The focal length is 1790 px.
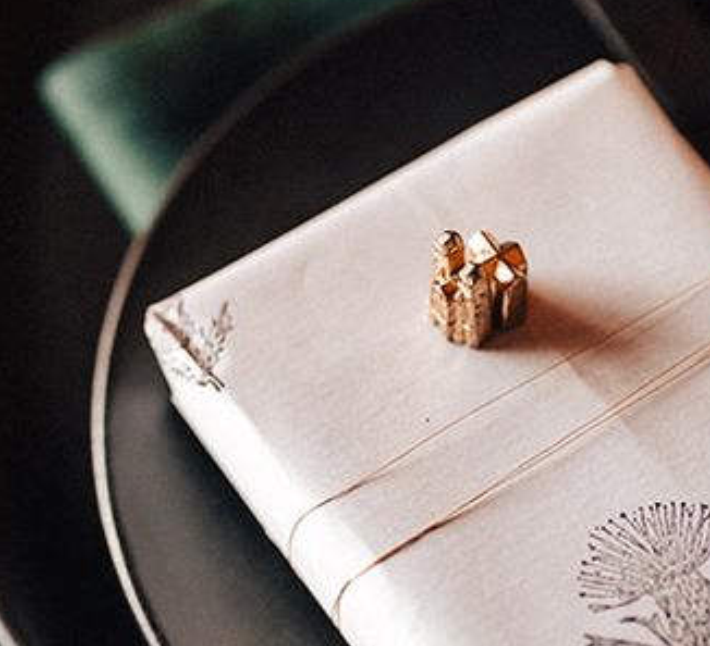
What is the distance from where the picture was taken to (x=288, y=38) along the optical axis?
1.61 ft

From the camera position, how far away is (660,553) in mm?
345

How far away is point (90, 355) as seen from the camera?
459 millimetres

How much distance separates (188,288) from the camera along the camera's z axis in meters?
0.40

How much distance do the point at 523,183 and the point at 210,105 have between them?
125mm

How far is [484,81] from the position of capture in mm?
449

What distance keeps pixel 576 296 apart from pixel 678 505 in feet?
0.16

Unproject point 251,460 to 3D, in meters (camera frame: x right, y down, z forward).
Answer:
(-0.02, 0.03, 0.37)

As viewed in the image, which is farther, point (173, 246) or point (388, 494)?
point (173, 246)

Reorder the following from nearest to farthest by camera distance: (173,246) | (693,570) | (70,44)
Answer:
1. (693,570)
2. (173,246)
3. (70,44)

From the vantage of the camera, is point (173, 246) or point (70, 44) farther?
point (70, 44)

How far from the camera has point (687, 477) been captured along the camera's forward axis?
354 millimetres

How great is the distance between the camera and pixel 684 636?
0.34 m

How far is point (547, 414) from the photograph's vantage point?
36 cm

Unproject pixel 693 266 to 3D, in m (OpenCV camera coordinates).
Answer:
(0.07, -0.01, 0.38)

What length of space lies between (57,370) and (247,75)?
10cm

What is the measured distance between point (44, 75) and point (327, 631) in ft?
0.65

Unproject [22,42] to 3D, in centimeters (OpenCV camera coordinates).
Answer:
(-10, -8, 51)

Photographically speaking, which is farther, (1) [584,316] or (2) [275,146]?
(2) [275,146]

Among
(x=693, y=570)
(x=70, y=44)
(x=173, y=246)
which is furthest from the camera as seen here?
(x=70, y=44)

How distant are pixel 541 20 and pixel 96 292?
135mm

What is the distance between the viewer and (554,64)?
450mm

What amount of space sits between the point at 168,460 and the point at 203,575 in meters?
0.03
